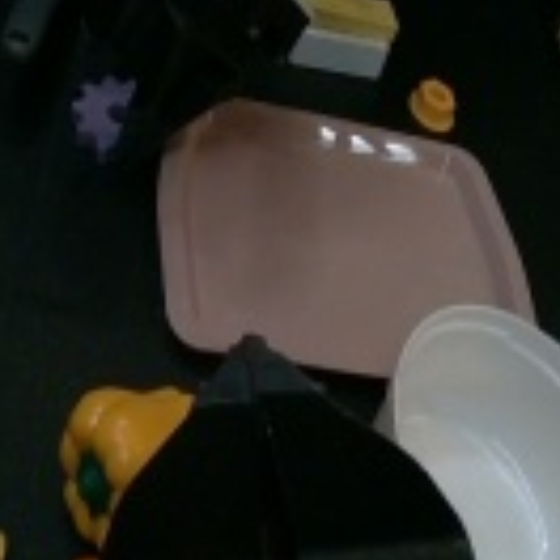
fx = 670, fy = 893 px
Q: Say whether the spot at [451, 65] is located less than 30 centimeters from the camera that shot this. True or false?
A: false
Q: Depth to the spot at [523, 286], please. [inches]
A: approximately 17.8 inches
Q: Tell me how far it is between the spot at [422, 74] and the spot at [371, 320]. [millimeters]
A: approximately 220 millimeters
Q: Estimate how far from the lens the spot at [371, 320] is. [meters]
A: approximately 0.408 meters
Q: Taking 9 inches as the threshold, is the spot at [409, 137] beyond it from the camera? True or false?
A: true
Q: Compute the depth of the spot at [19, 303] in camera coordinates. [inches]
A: approximately 13.6 inches
